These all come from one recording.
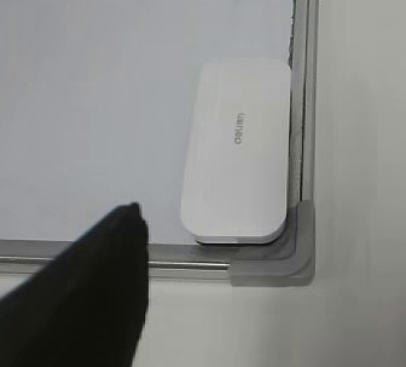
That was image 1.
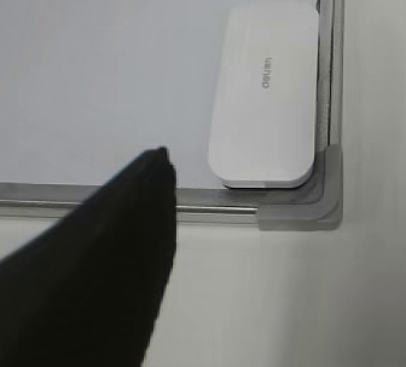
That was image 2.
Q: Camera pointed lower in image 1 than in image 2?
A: no
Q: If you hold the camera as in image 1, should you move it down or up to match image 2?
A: down
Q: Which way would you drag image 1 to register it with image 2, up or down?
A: up
